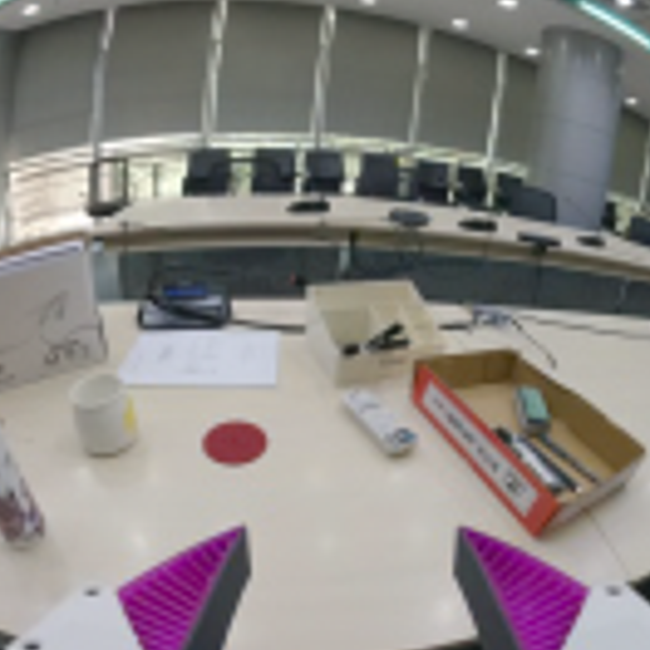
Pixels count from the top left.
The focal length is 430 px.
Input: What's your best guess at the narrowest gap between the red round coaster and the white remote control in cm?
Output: 13.0 cm.
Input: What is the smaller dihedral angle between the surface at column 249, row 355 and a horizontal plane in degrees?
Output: 1°.
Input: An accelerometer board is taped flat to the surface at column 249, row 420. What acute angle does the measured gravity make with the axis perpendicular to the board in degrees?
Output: 0°.
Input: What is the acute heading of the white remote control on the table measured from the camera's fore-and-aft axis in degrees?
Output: 30°.
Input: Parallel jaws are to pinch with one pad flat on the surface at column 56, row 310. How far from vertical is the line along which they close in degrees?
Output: 89°.
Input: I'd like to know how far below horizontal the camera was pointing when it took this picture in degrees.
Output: 25°.
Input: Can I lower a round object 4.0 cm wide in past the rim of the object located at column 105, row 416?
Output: Yes.
